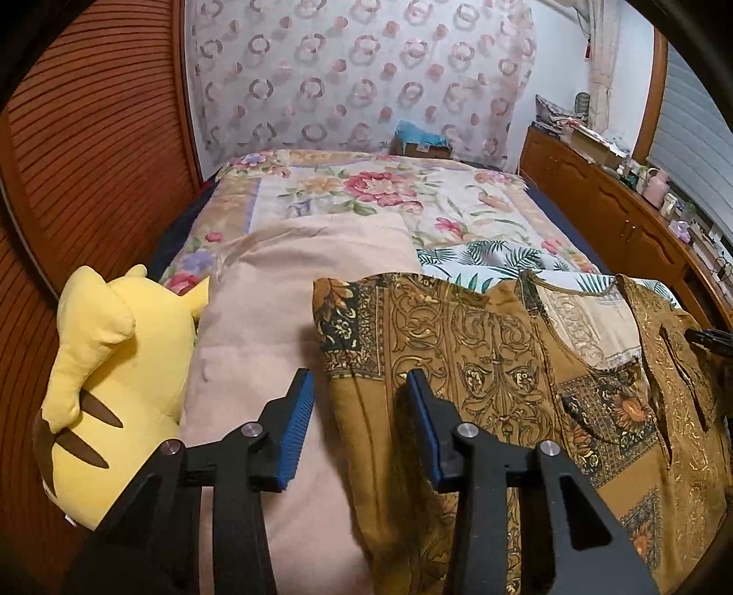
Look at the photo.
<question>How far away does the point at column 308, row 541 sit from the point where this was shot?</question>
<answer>Roughly 7.8 cm.</answer>
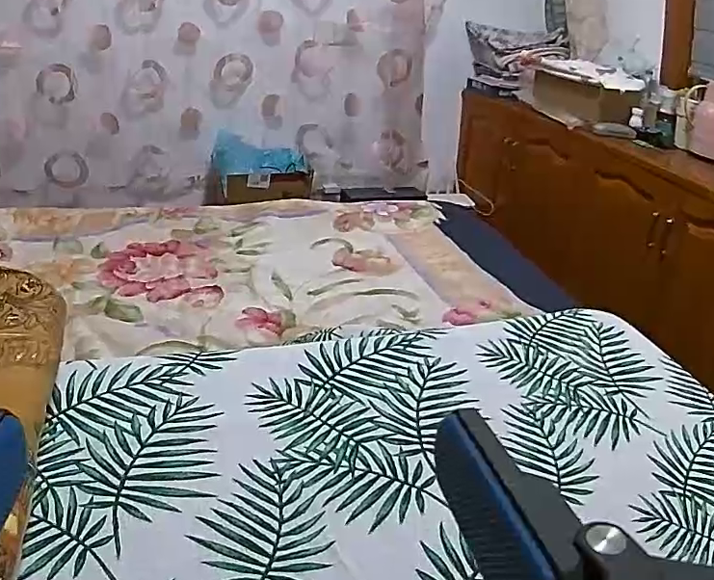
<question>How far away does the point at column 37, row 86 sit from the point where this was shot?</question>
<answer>Roughly 162.0 cm.</answer>
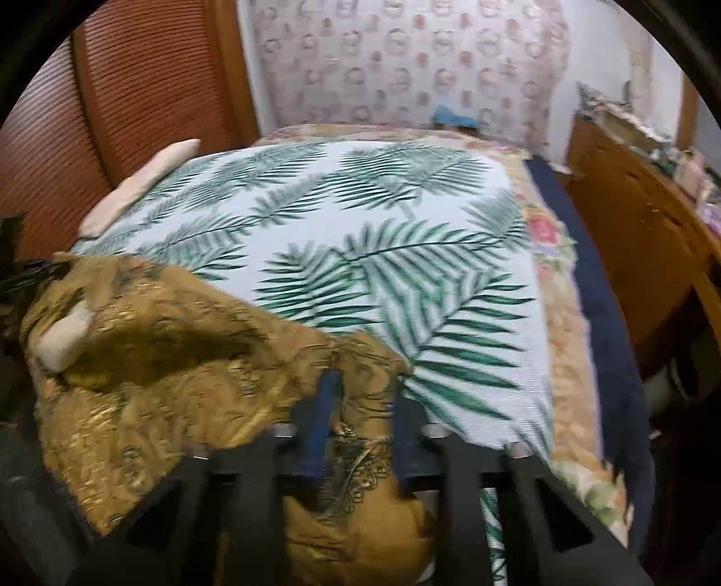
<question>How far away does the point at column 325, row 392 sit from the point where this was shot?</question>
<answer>Roughly 9.6 cm.</answer>
